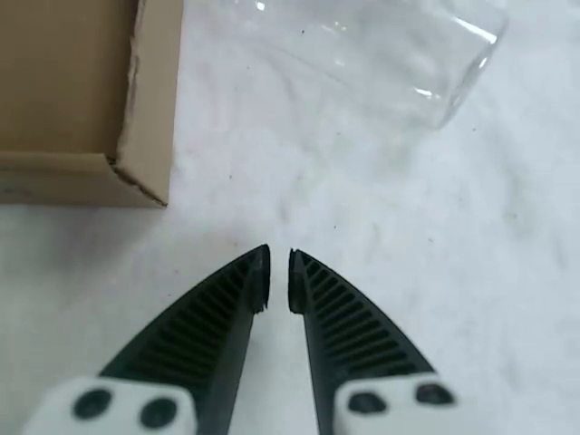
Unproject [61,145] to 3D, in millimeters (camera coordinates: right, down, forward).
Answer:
(-101, -31, 174)

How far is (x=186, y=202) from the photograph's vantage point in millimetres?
175

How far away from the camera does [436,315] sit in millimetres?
172

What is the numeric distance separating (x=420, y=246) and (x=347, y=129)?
6.2cm

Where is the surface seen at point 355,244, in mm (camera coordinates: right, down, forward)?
(24, 11, 176)

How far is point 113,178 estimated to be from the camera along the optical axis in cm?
11.7

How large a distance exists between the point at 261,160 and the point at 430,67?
0.10 meters

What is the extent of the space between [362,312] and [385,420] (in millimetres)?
35

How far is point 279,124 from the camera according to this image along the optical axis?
0.601ft

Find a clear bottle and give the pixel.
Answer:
[381,53]

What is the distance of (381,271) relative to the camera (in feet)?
0.57

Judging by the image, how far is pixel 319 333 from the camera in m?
0.10

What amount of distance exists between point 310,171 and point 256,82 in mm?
49

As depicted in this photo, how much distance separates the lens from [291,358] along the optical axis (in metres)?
0.16

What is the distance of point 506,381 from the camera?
16.8 centimetres
